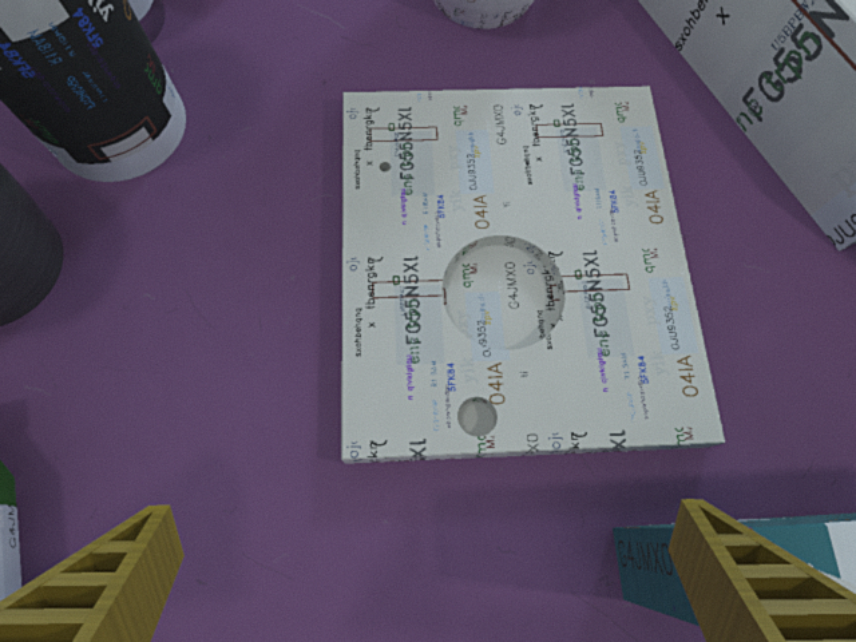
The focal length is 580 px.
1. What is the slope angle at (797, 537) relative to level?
0°
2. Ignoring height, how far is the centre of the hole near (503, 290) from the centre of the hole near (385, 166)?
8 cm
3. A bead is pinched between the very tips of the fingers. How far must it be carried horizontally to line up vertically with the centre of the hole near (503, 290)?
11 cm
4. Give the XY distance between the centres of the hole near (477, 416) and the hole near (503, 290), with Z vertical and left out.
6 cm
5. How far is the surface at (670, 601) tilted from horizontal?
90°
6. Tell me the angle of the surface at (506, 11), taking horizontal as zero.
71°
